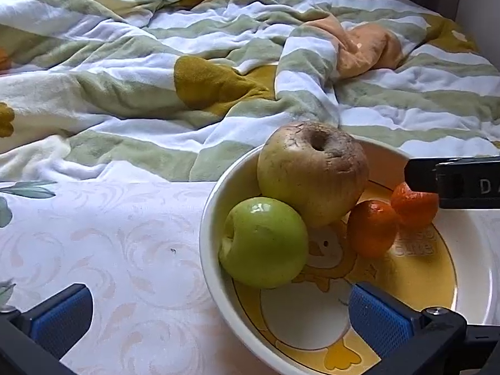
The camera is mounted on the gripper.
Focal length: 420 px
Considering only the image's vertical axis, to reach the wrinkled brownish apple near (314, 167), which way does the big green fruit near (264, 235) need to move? up
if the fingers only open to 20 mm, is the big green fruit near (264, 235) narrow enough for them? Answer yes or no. No
